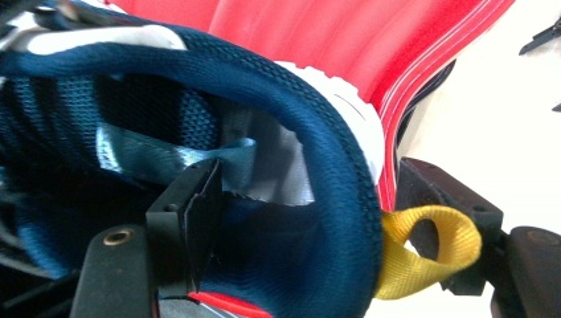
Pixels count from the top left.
farther item, the point at (532,90) vs the point at (392,117) ... the point at (532,90)
the point at (521,206) distance from lens ... 15 inches
camera range to the point at (494,73) ... 15 inches
distance from the point at (487,94) to the point at (521,206) ... 6 inches
